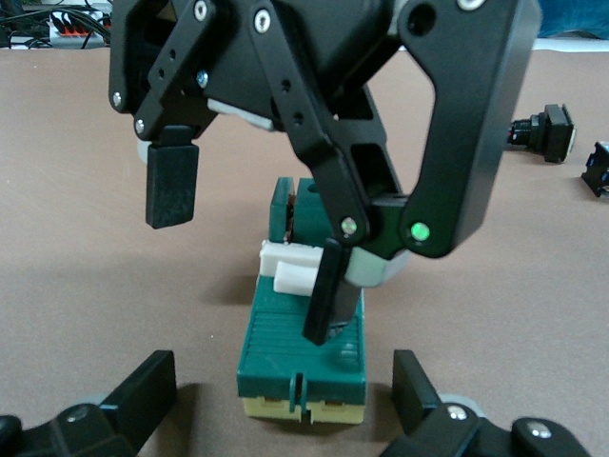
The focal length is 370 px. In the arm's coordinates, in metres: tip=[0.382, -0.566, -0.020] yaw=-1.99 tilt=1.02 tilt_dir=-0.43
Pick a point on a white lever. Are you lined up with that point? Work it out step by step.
White lever: at (294, 269)
Going straight down, the gripper lands at: (284, 372)
Gap right in the picture ~ 0.005 m
Gap up in the picture ~ 0.007 m
Picture right, in the arm's axes = (cos(yaw), sin(yaw)) = (cos(-1.99), sin(-1.99)) = (-0.407, -0.913)
Picture up, in the arm's axes = (-sin(yaw), cos(yaw)) = (0.913, -0.407)
Move = gap right * picture right + gap up * picture up = 0.005 * (-0.407, -0.913) + 0.007 * (0.913, -0.407) = (0.004, -0.007) m
Target = tip + move = (0.382, -0.566) + (0.004, -0.007) = (0.386, -0.573) m
Distance to move = sqrt(0.004**2 + (-0.007)**2) = 0.008 m
Lined up (within 0.02 m)? 0.008 < 0.02, so yes
